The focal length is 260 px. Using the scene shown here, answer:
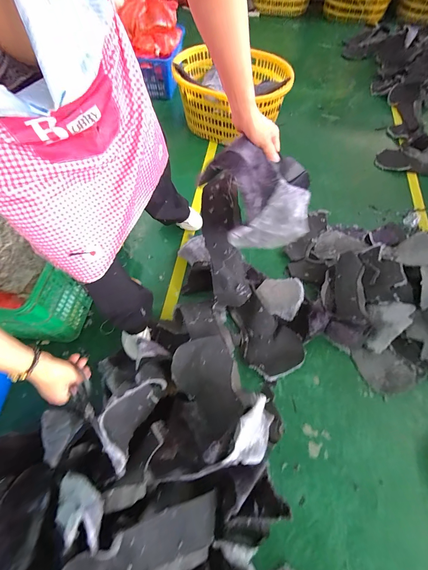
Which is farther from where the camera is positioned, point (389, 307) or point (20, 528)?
point (389, 307)

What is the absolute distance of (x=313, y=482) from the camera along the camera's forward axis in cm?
74.5

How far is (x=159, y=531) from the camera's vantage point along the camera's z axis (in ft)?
1.982

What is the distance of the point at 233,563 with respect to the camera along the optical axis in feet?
1.989

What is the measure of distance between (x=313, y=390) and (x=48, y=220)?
88.3 cm

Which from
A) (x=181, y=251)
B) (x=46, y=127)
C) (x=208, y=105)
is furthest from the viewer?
(x=208, y=105)

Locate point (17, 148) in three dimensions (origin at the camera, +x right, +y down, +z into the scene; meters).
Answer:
(-0.302, -0.210, 0.396)

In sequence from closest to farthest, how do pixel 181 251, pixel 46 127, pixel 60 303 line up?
pixel 46 127, pixel 60 303, pixel 181 251

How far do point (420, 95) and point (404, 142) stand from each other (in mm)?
396

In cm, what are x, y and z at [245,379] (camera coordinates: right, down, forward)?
(11.0, 32.8, 89.7)

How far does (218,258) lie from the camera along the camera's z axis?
84.5 cm

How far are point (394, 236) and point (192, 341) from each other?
3.360 feet

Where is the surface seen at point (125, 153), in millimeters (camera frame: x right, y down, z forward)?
(-172, -258, 506)

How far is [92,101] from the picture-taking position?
401 millimetres

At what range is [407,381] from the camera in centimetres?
84.6

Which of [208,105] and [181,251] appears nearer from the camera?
[181,251]

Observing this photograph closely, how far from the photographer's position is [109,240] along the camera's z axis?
55.8 cm

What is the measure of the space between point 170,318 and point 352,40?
2256mm

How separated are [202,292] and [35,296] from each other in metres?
0.531

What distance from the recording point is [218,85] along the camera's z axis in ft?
4.617

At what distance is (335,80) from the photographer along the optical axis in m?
1.771

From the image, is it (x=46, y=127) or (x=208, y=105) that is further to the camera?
(x=208, y=105)

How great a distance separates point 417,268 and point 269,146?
0.838 meters
